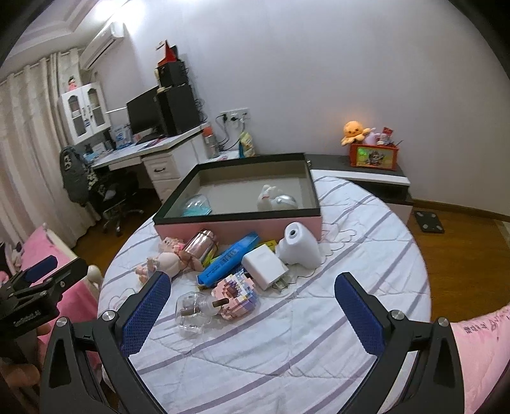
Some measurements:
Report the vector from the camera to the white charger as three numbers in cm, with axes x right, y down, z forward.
(1.7, 6.0, 24.1)

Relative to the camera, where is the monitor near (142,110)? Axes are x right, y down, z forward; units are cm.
(-99.3, -99.3, 139.8)

